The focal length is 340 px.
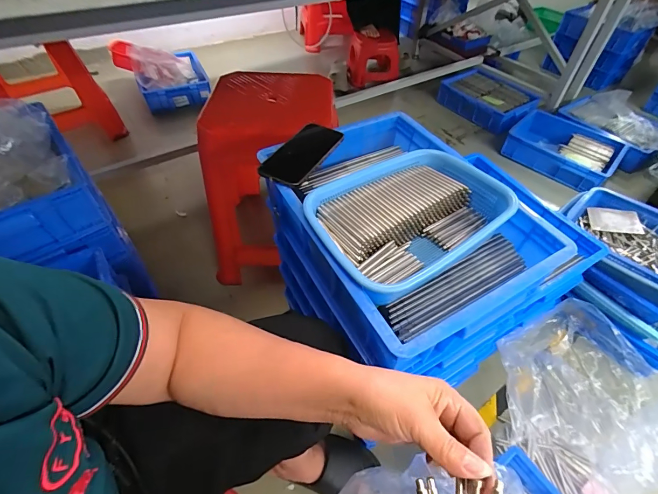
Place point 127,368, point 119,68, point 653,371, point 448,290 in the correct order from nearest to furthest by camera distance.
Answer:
1. point 127,368
2. point 448,290
3. point 653,371
4. point 119,68

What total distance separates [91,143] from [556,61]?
105.01 inches

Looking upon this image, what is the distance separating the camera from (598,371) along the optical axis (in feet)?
2.63

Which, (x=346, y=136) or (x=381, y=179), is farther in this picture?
(x=346, y=136)

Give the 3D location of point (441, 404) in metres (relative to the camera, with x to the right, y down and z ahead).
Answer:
(0.093, 0.130, 0.279)

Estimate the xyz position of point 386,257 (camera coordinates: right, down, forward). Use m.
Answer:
(0.084, 0.015, 0.478)

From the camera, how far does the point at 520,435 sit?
713mm

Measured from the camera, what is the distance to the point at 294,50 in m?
2.01

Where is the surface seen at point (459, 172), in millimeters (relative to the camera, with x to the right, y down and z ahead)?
(222, -127, 554)

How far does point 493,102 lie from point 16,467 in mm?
1902

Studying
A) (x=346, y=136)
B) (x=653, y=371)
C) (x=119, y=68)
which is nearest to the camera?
(x=346, y=136)

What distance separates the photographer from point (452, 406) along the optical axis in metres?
0.28

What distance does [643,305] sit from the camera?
73.3cm

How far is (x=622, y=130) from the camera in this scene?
1.36 metres

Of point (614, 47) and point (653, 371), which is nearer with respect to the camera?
point (653, 371)

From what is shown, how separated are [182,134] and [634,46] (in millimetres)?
2347

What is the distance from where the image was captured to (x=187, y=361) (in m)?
0.33

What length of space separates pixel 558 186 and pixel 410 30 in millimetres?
1729

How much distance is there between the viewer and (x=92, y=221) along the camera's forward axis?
695mm

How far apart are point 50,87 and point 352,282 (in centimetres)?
183.5

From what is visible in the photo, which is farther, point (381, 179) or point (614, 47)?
point (614, 47)

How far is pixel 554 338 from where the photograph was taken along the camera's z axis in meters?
0.82

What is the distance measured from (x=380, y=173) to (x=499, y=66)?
2005 mm
